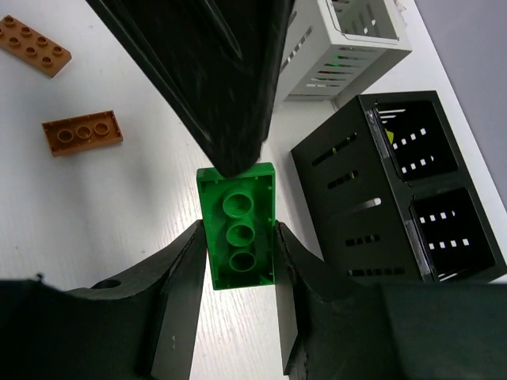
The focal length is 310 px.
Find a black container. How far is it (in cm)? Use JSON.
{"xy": [397, 210], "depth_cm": 25.5}
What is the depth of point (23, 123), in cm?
28.8
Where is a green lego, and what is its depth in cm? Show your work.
Location: (238, 203)
Opposite edges: (205, 229), (274, 223)
Span in the image = √((274 - 205)² + (229 - 223)²) = 69 px
True span ≈ 3.1 cm
Depth = focal length × true span / span in the image = 310 × 3.1 / 69 = 13.9 cm
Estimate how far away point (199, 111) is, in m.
0.093
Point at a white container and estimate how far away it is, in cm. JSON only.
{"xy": [342, 43], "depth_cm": 28.2}
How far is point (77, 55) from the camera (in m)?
0.323
